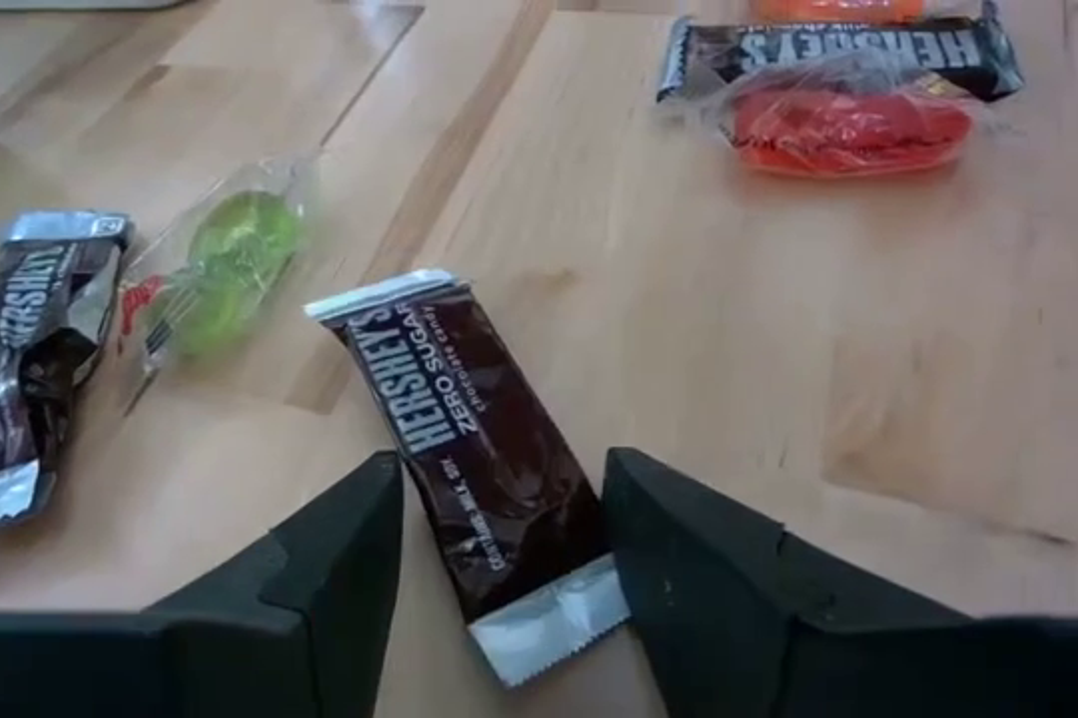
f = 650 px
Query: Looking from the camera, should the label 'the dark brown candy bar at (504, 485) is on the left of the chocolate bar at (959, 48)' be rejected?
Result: no
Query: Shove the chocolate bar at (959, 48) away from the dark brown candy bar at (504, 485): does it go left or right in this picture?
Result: right
